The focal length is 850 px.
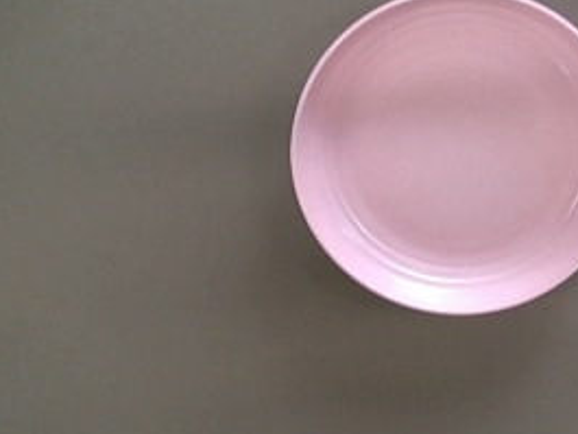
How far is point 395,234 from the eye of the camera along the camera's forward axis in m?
0.52

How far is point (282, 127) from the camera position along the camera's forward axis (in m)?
0.52

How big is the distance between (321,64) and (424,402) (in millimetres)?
239

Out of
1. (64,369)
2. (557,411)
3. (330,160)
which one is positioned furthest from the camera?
(64,369)

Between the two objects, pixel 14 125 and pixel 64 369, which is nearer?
pixel 14 125

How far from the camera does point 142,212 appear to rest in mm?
549

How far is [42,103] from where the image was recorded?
0.53 meters

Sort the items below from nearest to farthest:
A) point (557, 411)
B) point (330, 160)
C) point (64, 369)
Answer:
point (330, 160) → point (557, 411) → point (64, 369)

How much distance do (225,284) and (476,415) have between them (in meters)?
0.19

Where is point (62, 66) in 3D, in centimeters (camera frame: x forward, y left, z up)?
(52.5, 13.0, 8.8)

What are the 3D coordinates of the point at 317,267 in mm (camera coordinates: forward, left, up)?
(543, -19, -32)

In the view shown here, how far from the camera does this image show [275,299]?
1.821 ft

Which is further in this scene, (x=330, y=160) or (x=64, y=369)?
(x=64, y=369)

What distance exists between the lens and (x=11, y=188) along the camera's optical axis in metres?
0.56

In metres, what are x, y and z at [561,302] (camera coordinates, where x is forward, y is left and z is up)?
(0.524, -0.175, -0.055)

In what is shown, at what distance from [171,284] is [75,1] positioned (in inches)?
7.13

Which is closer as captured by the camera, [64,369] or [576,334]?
[576,334]

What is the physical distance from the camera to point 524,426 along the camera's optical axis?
558 millimetres

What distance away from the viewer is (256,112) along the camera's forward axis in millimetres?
515

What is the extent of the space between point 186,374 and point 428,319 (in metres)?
0.17

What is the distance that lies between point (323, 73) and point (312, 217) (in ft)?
0.28

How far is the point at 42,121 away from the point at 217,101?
10.7cm

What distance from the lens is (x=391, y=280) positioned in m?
0.52
